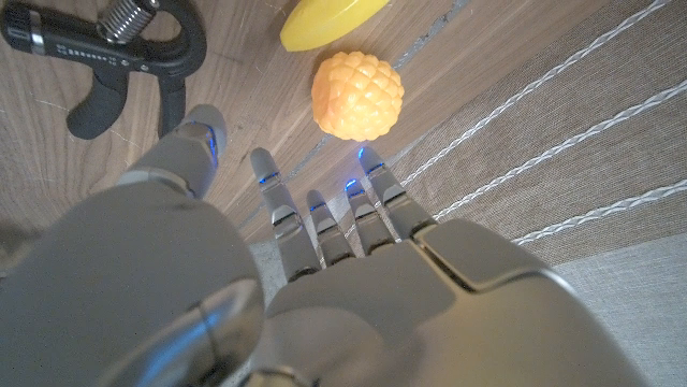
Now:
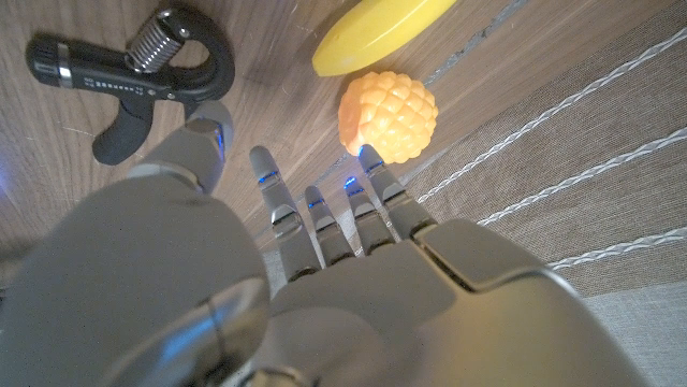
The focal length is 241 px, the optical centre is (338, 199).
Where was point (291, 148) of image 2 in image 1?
[269, 130]
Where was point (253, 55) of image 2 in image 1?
[225, 31]
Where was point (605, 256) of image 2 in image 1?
[563, 229]
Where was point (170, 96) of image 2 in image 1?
[143, 67]
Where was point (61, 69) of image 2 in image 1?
[34, 35]
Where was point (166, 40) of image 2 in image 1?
[137, 10]
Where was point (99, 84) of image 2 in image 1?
[71, 52]
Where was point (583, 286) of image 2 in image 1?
[545, 258]
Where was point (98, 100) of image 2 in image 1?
[71, 70]
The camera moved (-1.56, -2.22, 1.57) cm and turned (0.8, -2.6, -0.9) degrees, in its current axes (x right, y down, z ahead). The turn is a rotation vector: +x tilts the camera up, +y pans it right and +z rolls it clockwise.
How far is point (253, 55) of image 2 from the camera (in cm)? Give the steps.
Same point in image 1: (225, 31)
Lens distortion: small, but non-square pixels can throw off triangulation
Depth by eye: about 18.5 cm
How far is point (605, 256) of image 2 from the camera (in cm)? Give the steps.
Same point in image 1: (563, 229)
Lens distortion: small
Corrected for the turn = (563, 229) rotated by (-0.8, 2.6, 0.9) degrees = (584, 238)
Parallax in x = 584 - 605 = -21 px
Pixels from centre = 584 - 338 = 246 px
Depth = (focal length * move right - pixels from centre * move ahead) / parallax = (241 * (-1.56) - 246 * 1.57) / (-21) = (-375.96 - 386.22) / (-21) = -762.18 / (-21) = 36.3 cm
